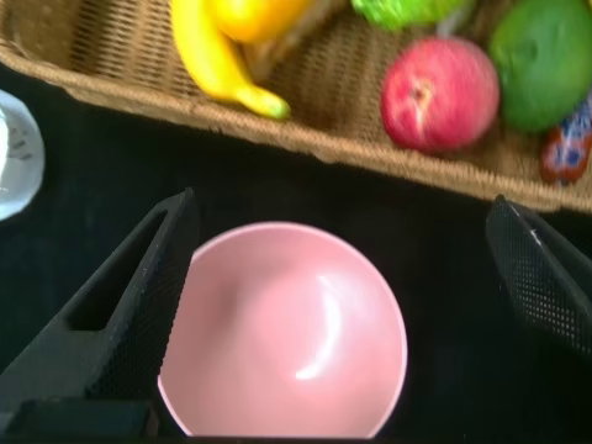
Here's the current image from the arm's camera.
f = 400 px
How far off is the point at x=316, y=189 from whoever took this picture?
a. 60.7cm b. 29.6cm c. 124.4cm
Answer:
b. 29.6cm
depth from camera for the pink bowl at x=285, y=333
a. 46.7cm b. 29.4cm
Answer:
b. 29.4cm
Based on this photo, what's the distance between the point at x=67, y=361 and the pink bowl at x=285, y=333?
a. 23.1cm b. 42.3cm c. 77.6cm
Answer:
a. 23.1cm
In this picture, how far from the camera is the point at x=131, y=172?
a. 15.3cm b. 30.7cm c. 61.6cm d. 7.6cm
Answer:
b. 30.7cm
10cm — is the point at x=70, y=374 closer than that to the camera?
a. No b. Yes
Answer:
b. Yes
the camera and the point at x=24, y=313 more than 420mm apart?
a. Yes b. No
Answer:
b. No
